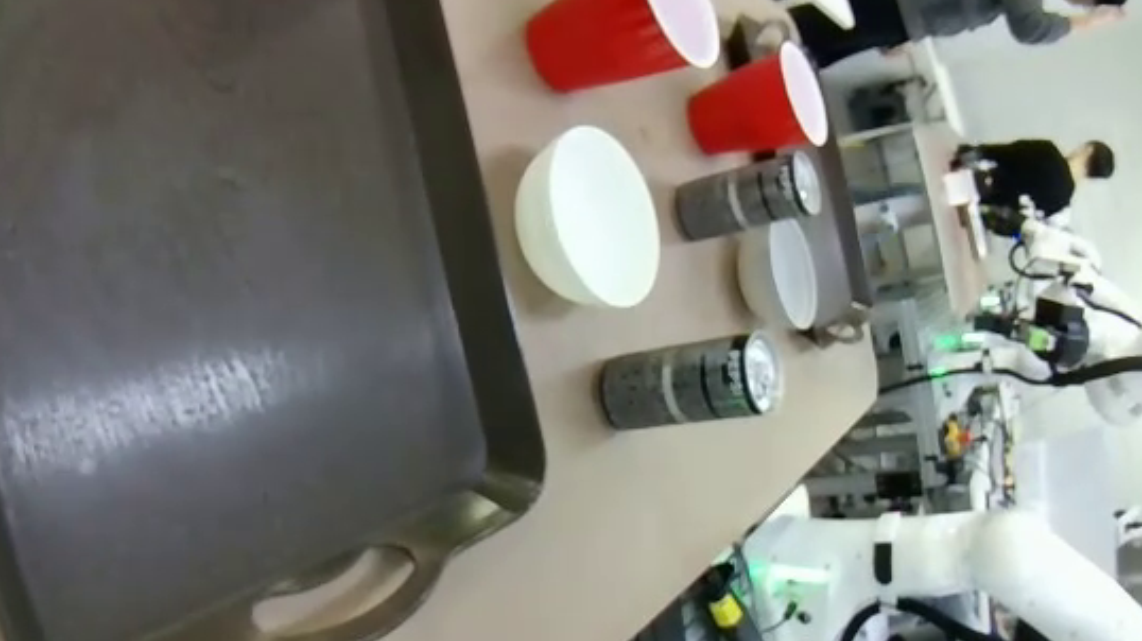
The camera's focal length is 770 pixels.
**Where should a text box go to avoid covering the tray at pixel 230,368, left or right?**
Right

**A vertical line starts at the photo's centre and slides sideways. To reach a side edge without ever crossing the tray at pixel 230,368, which way should it slide, right or left?**
Right

